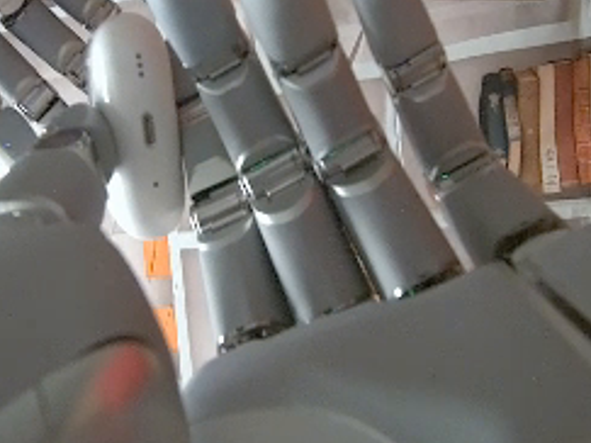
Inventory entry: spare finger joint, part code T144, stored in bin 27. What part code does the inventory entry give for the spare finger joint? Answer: The part code given for the spare finger joint is T144.
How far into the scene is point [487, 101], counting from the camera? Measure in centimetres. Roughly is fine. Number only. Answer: 58
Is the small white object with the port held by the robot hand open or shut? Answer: Shut
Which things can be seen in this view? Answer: A jointed grey robot hand, a rounded white case, white shelving, a row of books and some orange items are in view.
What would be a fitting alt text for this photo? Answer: A grey robotic hand grips a small, rounded white case in front of white shelving.
